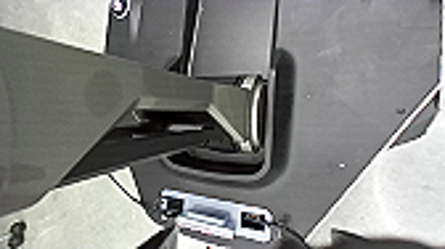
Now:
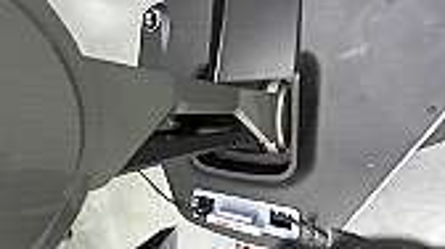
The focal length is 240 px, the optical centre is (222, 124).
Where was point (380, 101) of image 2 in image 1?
[353, 102]
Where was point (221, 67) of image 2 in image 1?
[194, 61]
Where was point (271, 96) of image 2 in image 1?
[247, 93]
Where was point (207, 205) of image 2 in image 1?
[177, 207]
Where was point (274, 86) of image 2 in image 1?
[250, 80]
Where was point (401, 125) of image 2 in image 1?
[372, 126]
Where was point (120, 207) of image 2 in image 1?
[84, 208]
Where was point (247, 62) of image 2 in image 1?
[222, 57]
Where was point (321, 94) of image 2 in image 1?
[296, 92]
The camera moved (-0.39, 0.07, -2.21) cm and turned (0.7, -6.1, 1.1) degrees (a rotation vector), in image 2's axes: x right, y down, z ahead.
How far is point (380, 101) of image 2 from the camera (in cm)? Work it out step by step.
In image 1: (353, 102)
Lens distortion: small
With the camera's turn undone = (353, 102) rotated by (-0.7, 6.1, -1.1) degrees = (388, 101)
Parallax in x = 388 − 380 = 8 px, too small to triangulate
Depth by eye ≈ 35.0 cm
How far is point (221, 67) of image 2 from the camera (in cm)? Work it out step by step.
In image 1: (194, 61)
Lens distortion: small
With the camera's turn undone = (194, 61) rotated by (-0.7, 6.1, -1.1) degrees = (219, 65)
Parallax in x = 219 − 221 = -2 px, too small to triangulate
Depth by eye ≈ 53.6 cm
